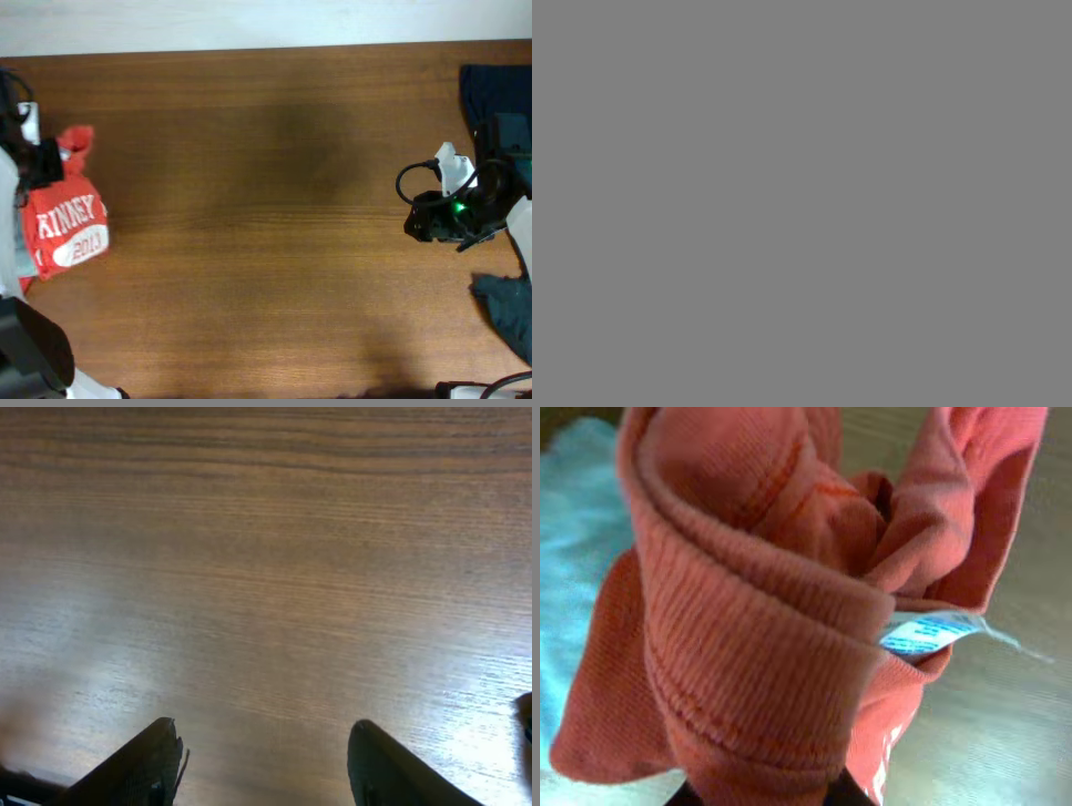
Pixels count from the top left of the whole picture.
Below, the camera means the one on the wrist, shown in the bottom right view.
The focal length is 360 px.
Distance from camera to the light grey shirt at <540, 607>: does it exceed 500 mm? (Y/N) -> N
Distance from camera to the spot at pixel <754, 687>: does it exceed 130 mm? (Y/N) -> N
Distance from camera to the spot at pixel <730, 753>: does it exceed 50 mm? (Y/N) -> Y
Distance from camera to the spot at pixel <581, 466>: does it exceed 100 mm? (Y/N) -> Y
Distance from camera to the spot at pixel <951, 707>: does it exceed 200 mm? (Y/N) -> Y
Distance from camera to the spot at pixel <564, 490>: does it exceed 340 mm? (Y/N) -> N
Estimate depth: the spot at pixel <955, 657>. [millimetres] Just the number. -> 265
